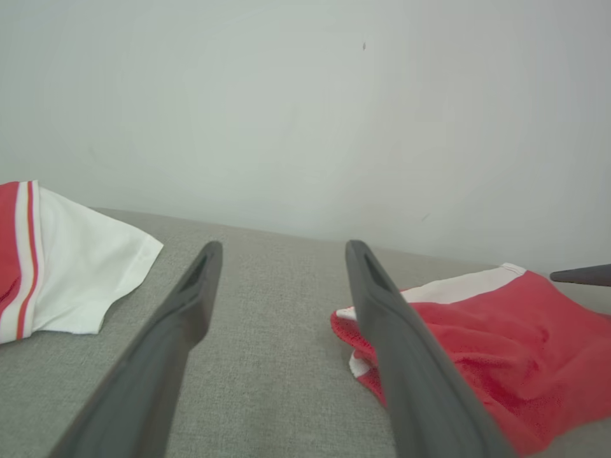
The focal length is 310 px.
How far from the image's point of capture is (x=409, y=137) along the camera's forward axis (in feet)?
1.695

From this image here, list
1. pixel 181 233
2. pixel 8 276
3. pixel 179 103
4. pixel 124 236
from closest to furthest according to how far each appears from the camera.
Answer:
pixel 8 276 < pixel 124 236 < pixel 181 233 < pixel 179 103

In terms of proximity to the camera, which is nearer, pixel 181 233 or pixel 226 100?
pixel 181 233

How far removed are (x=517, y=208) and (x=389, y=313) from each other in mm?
622

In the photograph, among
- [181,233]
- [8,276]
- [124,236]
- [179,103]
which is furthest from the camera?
[179,103]

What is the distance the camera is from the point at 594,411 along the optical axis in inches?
8.28

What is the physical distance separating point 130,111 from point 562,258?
2.747ft

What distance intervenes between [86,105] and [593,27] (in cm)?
77.6

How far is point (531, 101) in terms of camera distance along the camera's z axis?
508 millimetres

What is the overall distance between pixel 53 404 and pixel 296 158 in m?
0.441

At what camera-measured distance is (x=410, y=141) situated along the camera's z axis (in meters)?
0.519

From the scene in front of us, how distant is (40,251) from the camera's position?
224 millimetres

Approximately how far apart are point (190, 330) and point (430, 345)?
0.191ft

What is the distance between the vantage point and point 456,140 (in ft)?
1.720

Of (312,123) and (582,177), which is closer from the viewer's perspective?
(312,123)

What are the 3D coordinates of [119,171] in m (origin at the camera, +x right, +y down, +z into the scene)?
(-0.317, -0.099, 0.502)

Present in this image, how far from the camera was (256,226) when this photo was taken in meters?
0.558

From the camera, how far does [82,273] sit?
231 mm

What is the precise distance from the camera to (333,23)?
44.6 centimetres

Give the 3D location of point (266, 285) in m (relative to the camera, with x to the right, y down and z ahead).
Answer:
(-0.037, 0.055, 0.291)

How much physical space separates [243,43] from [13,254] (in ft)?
1.293

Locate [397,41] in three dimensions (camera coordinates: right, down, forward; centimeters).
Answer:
(13.2, -27.2, 46.1)
